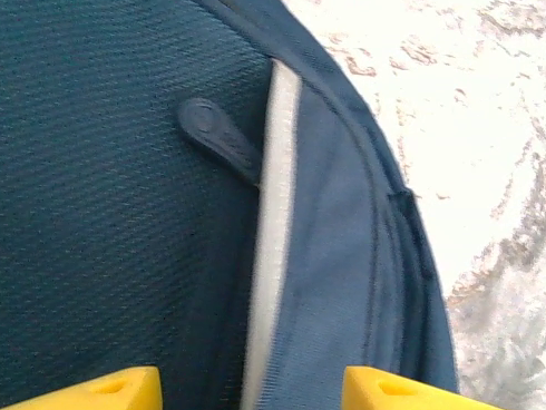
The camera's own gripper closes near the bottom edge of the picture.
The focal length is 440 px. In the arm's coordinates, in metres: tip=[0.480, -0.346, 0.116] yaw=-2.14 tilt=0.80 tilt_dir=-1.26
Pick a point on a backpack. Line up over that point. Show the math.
Backpack: pixel (139, 175)
Where the gripper would land: (202, 373)
Gap right in the picture ≈ -0.018 m
Gap up in the picture ≈ 0.050 m
Picture right, in the arm's axes = (cos(yaw), sin(yaw)) = (cos(-2.14), sin(-2.14)) = (-0.539, -0.842)
Picture up, in the arm's axes = (-sin(yaw), cos(yaw)) = (0.842, -0.539)
Move = gap right × picture right + gap up × picture up = -0.018 × (-0.539, -0.842) + 0.050 × (0.842, -0.539) = (0.052, -0.012) m
Goal = tip + move = (0.480, -0.346) + (0.052, -0.012) = (0.532, -0.358) m
Length of the move = √(0.052² + (-0.012)²) = 0.053 m
Lined up before the move (within 0.02 m)? 0.053 ≥ 0.02, so no
